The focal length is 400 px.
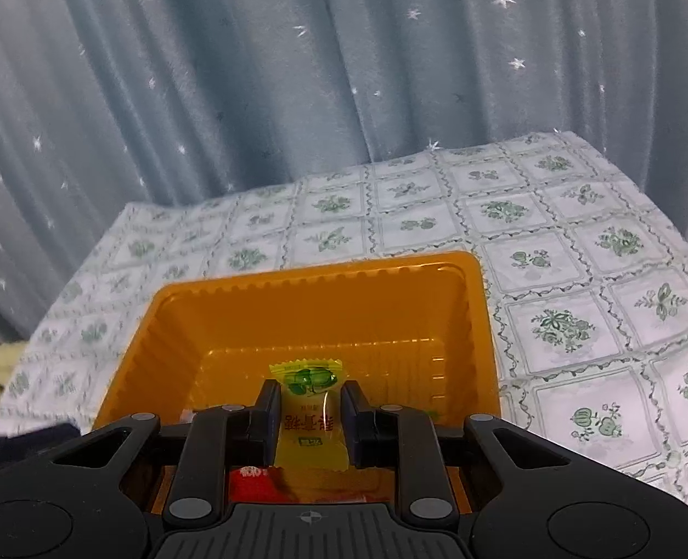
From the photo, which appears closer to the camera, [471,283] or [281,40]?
[471,283]

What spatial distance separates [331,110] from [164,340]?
15.87 inches

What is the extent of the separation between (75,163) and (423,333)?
26.97 inches

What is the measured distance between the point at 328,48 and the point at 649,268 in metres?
0.47

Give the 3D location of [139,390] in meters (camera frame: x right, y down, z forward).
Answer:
(-0.161, 0.088, 0.288)

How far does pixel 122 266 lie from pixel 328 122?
1.210ft

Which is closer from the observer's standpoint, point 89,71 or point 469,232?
point 469,232

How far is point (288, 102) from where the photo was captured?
1.821ft

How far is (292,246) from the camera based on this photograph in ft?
1.55

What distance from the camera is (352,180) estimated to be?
0.57 m

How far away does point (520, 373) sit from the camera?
0.910ft

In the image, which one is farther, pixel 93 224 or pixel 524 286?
pixel 93 224

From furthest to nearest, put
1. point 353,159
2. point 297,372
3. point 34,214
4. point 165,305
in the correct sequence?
point 34,214
point 353,159
point 165,305
point 297,372

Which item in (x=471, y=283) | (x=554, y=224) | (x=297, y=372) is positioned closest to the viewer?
(x=297, y=372)

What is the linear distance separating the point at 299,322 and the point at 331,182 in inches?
12.07

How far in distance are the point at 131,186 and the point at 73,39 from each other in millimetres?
295

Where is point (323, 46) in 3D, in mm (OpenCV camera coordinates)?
(-23, -322, 502)

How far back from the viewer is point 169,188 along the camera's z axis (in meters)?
0.68

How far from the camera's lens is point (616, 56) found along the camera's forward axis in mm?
519

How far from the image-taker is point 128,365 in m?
0.29

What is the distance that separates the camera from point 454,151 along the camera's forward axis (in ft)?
1.87

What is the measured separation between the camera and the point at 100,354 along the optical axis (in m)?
0.40

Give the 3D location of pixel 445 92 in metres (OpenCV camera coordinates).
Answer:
(0.164, -0.293, 0.586)
